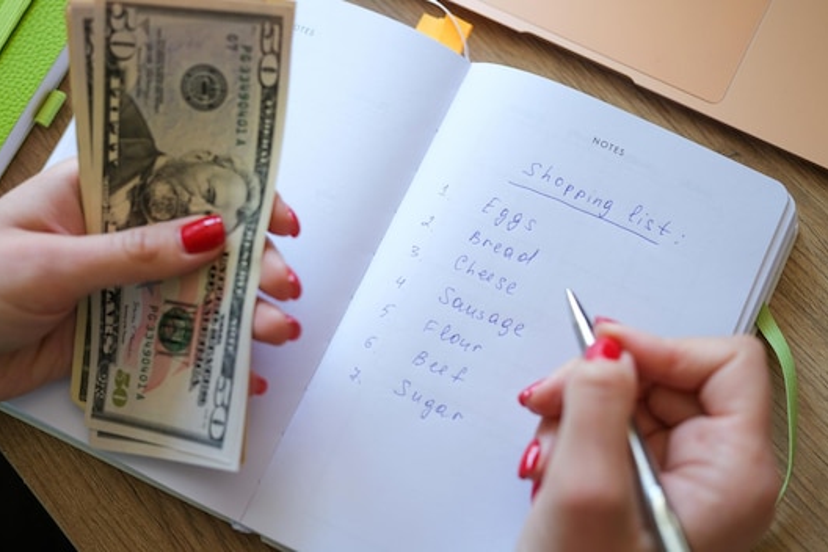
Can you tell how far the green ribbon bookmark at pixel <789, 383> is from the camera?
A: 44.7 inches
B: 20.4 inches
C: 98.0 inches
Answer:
B
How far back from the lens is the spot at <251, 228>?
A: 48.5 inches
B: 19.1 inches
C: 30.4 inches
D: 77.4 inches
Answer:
B
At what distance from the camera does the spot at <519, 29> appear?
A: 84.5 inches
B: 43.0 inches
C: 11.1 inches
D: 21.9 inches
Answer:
D
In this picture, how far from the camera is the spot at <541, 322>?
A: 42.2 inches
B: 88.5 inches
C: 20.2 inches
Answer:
C
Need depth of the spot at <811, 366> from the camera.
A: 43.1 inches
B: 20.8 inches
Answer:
B
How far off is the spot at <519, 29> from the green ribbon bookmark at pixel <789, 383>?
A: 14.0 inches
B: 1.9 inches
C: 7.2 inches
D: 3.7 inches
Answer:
C
